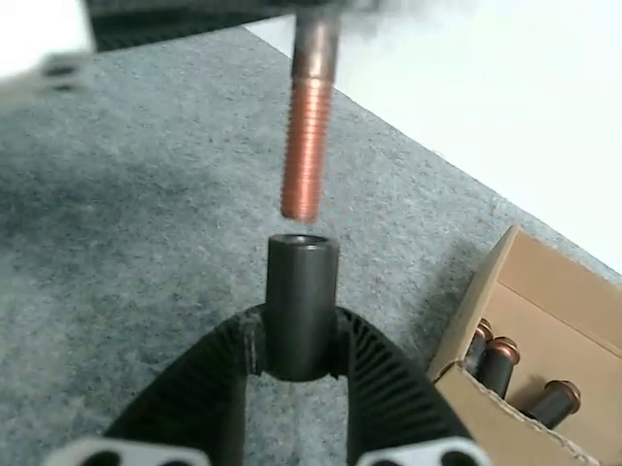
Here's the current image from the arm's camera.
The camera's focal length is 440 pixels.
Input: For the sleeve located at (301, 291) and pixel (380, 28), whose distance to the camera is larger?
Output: pixel (380, 28)
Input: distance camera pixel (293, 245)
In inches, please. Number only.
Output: 3.8
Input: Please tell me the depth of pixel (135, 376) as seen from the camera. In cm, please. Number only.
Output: 19.9
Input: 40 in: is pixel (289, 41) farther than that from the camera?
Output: no
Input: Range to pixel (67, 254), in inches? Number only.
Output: 9.2
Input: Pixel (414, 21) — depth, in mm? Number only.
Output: 445
